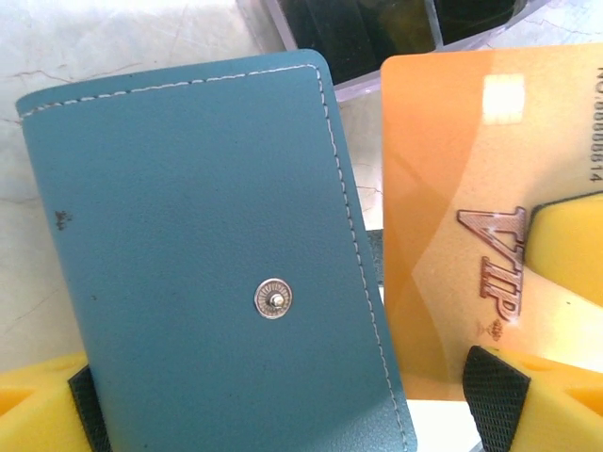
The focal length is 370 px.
Q: A sideways reach starts at the thin tan-orange plastic credit card at [493, 134] and ends at the shiny metal snap. Which image direction is that, left or right?
A: left
Q: Is the list [the shiny metal snap, the thin tan-orange plastic credit card at [493, 134]] already sorted by image x from largest to smallest, with x growing rightward?
A: no
Q: Which of the thin tan-orange plastic credit card at [493, 134] or the shiny metal snap would a wiper moving downward from the image's top border reach sooner?
A: the thin tan-orange plastic credit card
